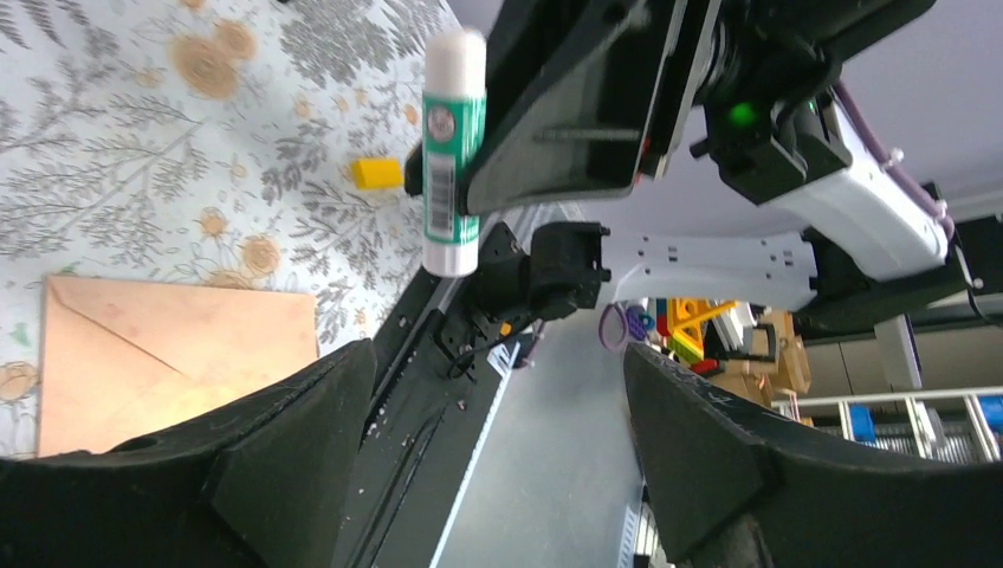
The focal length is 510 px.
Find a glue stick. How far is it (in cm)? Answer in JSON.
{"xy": [458, 47], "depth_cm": 14.1}
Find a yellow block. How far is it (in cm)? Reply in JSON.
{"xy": [377, 172], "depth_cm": 47.0}
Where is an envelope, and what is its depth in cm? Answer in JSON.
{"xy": [157, 349], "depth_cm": 30.2}
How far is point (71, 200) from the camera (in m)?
0.286
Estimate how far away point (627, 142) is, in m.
0.193
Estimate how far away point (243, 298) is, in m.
0.352
